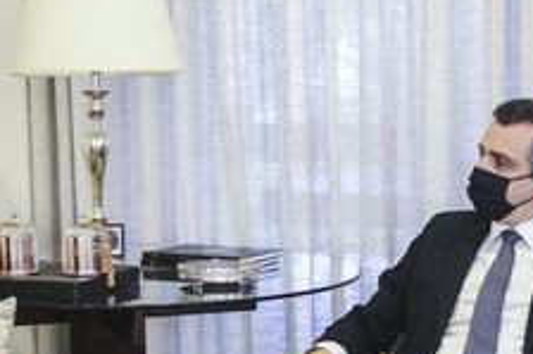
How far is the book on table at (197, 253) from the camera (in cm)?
377.1
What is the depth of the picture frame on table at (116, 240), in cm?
390.4
